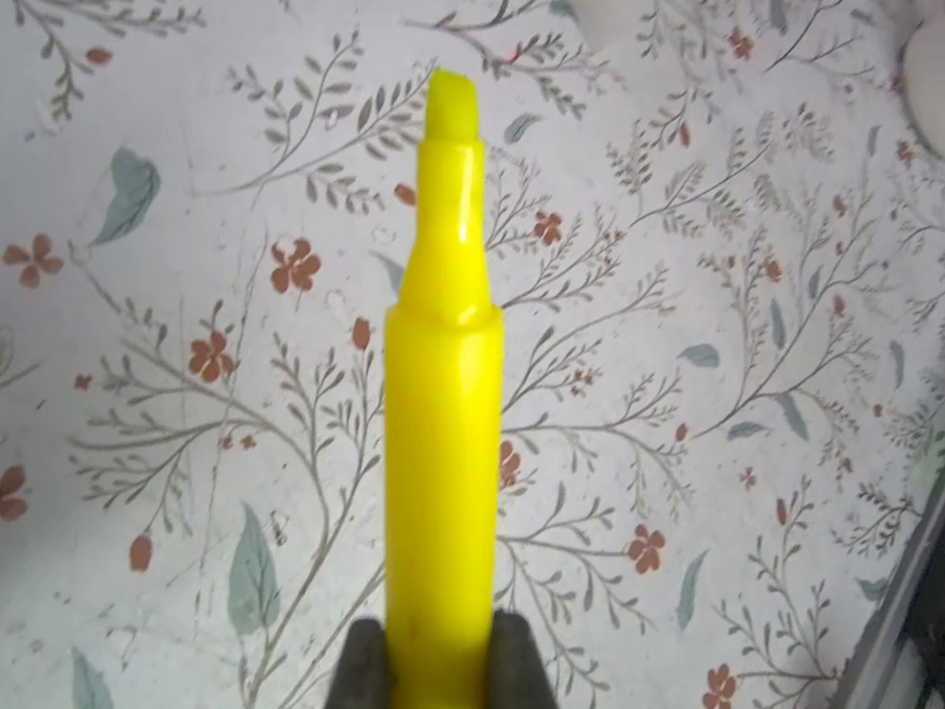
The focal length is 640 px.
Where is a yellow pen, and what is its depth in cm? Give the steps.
Pixel: (443, 332)
Edges: (385, 468), (497, 469)
Size in pixels = √((497 - 385)² + (469 - 468)²) = 112 px
True size ≈ 1.3 cm
Depth = focal length · true size / size in pixels = 640 · 1.3 / 112 = 7.4 cm
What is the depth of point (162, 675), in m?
0.16
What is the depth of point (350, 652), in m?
0.08
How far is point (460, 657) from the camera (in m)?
0.08
